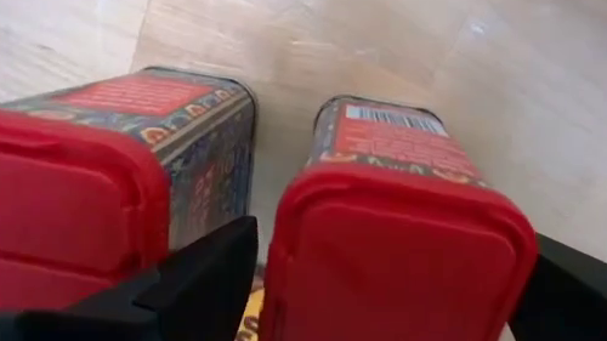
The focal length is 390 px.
Query: farther from camera: pixel column 306, row 290 or pixel column 497, row 95? Answer in JSON.
Result: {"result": "pixel column 497, row 95"}
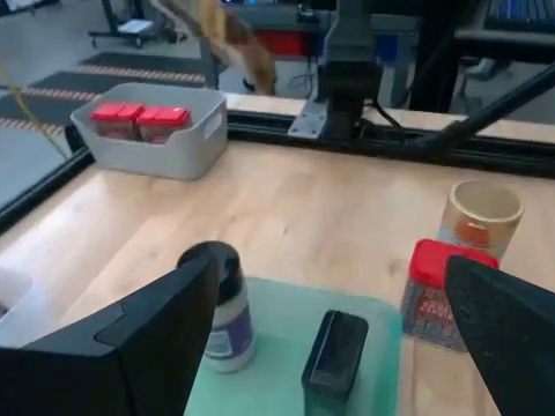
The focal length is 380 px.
Query: farther from camera: pixel column 290, row 362 or pixel column 97, row 123? Answer in JSON.
Result: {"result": "pixel column 97, row 123"}
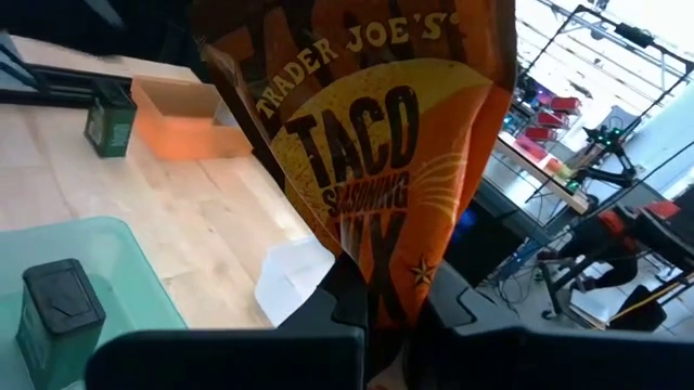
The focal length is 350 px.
Query: farther from camera: pixel column 95, row 189 or pixel column 41, row 291? Answer in JSON.
Result: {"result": "pixel column 95, row 189"}
